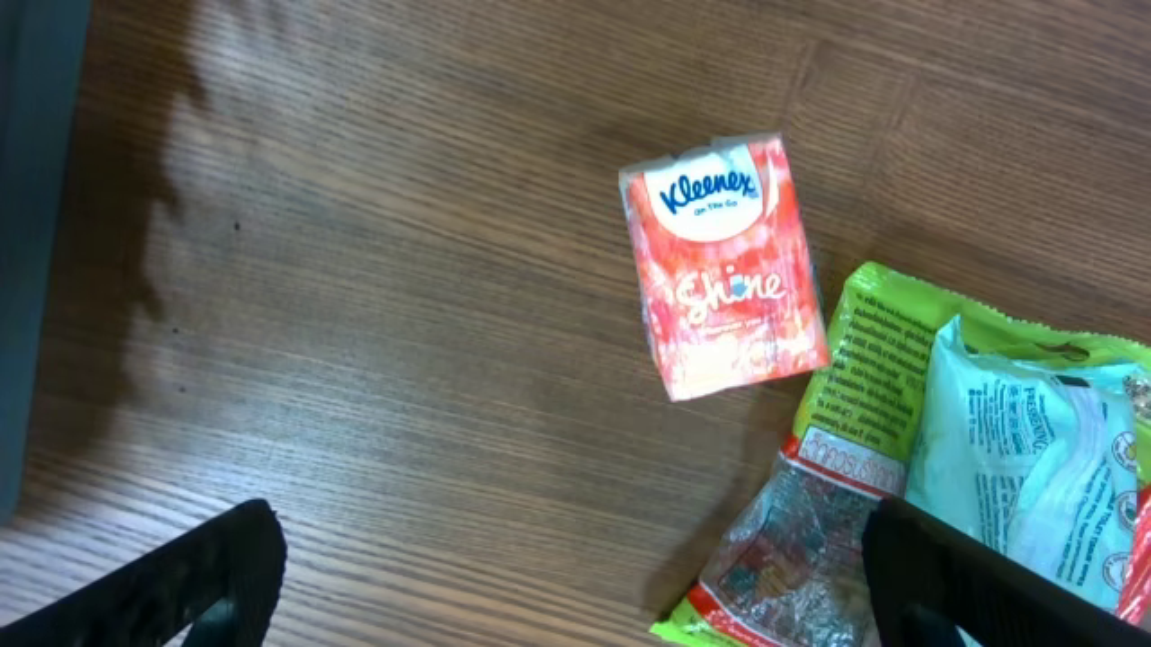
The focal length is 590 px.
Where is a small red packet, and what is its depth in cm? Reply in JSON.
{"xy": [732, 320], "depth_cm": 18.0}
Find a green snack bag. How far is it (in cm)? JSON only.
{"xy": [774, 595], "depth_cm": 21.5}
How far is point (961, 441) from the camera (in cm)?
18.7
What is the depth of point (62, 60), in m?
0.188
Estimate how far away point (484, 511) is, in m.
0.230
